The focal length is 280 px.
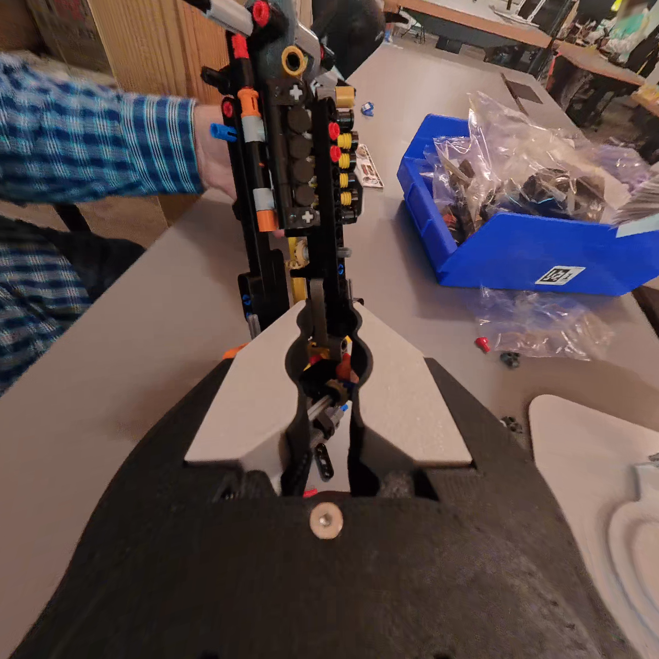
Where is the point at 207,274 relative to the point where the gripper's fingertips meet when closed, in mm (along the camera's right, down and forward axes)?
(-122, -40, 124)

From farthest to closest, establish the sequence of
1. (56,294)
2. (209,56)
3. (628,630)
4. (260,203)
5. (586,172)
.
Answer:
(209,56) → (56,294) → (586,172) → (628,630) → (260,203)

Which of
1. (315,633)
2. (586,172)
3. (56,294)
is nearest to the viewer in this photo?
(315,633)

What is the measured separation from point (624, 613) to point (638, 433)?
0.476ft

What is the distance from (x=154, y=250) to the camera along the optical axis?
0.283 m

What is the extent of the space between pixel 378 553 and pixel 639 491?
297mm

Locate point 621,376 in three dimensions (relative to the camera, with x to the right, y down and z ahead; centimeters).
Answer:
(30.1, 4.9, 28.5)

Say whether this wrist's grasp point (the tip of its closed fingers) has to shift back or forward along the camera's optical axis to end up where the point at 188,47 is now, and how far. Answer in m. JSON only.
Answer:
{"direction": "forward", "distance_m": 0.287}

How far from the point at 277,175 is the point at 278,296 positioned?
51 millimetres

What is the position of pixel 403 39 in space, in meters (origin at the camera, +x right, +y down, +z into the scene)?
(0.328, -1.293, 1.233)

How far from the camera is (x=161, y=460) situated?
63mm

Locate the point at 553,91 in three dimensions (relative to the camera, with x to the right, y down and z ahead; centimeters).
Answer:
(270.8, -288.7, 334.8)

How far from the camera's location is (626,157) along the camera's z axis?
346 millimetres

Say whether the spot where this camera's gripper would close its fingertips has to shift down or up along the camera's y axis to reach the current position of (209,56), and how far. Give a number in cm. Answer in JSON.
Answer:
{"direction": "up", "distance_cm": 45.3}

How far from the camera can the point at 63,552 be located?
14.9cm

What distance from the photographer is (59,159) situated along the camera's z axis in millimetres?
265

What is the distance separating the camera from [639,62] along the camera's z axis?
10.887ft

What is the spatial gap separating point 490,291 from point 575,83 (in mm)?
4742

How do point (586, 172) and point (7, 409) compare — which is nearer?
point (7, 409)

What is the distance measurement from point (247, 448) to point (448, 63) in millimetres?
1546

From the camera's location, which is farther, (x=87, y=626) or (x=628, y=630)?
(x=628, y=630)

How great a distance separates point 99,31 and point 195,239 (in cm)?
47.5

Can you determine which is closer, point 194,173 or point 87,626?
point 87,626

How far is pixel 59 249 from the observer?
0.323m

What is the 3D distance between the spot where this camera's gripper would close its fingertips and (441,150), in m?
0.322

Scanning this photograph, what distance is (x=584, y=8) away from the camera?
11.010 ft

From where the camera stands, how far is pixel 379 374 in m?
0.087
